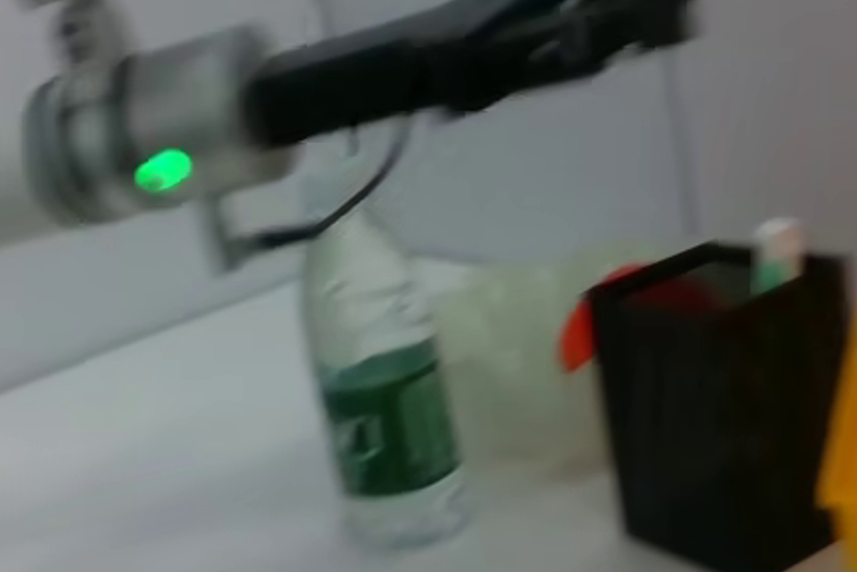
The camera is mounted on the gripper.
Query: Which side edge, left or right, could the pen holder at (719, 373) reach only after the longer sideways trip?
A. left B. right
Result: A
Query: With the camera held level facing north, which way from centre lies the pen holder at (719, 373), west or east?
A. west B. east
Result: B
